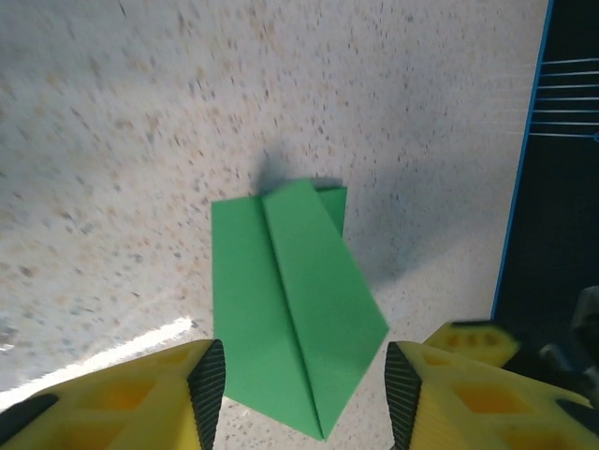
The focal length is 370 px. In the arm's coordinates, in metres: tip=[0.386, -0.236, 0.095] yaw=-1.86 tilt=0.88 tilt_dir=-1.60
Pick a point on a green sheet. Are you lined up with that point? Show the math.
Green sheet: pixel (287, 262)
Where the gripper would land if it went straight down: (146, 271)
Offset right in the image ≈ 0.072 m
Offset up in the image ≈ -0.015 m, after correcting for the viewing angle (in raw pixels, the point is above the landing spot)
Image right, in the arm's axes = (cos(yaw), sin(yaw)) = (cos(-1.86), sin(-1.86)) = (-0.285, -0.958)
Image up, in the arm's axes = (-sin(yaw), cos(yaw)) = (0.958, -0.285)
Move = offset right × image right + offset up × image up = 0.072 × (-0.285, -0.958) + (-0.015) × (0.958, -0.285) = (-0.035, -0.065) m
Goal = tip + move = (0.386, -0.236) + (-0.035, -0.065) = (0.351, -0.301) m
Length of the move = √((-0.035)² + (-0.065)²) = 0.074 m
Lined up (within 0.02 m)? 0.074 ≥ 0.02, so no
